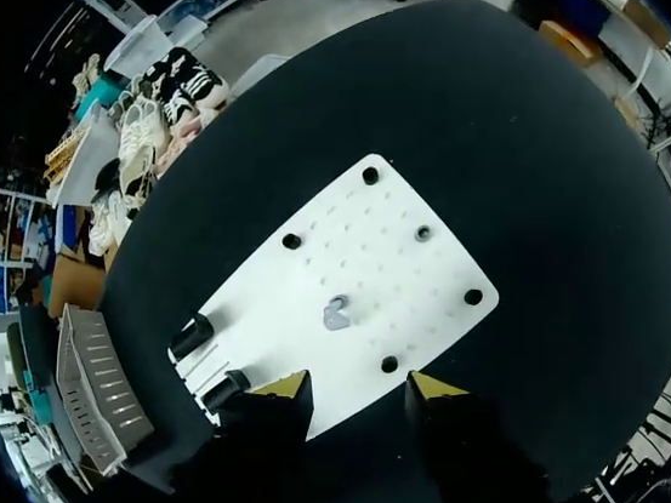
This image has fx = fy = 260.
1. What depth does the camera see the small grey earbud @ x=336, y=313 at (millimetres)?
Approximately 162 mm.
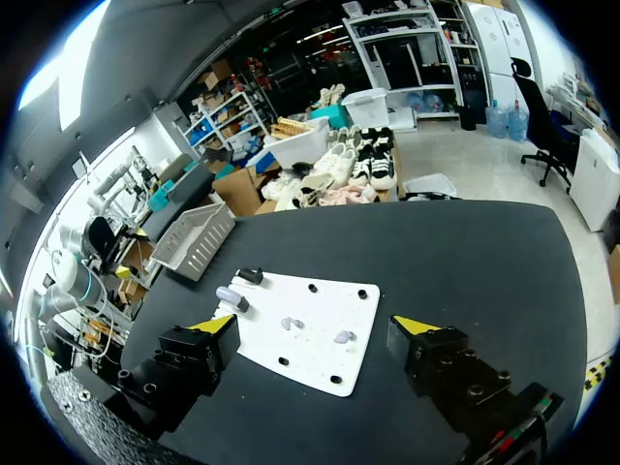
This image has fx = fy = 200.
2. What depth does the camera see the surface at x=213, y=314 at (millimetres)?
Approximately 376 mm.
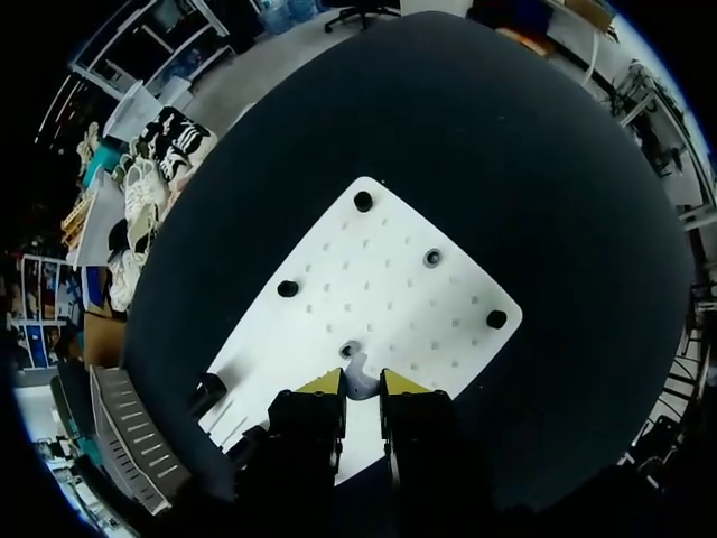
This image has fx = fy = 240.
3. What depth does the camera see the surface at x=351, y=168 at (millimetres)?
Approximately 174 mm.
